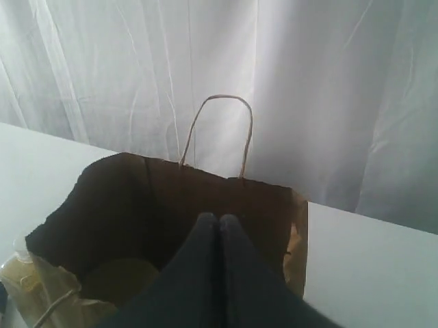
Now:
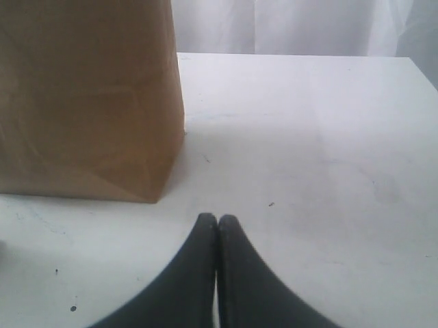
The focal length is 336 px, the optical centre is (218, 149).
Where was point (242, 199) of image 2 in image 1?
out of view
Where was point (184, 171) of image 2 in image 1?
out of view
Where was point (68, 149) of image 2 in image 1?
out of view
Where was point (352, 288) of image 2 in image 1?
out of view
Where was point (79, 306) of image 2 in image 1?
out of view
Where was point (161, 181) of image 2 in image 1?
out of view
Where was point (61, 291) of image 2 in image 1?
out of view
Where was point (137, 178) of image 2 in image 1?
out of view
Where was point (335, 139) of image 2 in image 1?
out of view
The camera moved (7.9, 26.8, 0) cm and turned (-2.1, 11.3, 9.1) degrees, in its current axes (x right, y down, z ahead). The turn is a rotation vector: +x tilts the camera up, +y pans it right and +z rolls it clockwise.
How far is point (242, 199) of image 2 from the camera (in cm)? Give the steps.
Same point in image 1: out of view, so can't triangulate
Estimated depth ≈ 36.2 cm
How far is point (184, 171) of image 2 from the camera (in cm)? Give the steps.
Same point in image 1: out of view, so can't triangulate
Estimated depth ≈ 40.2 cm
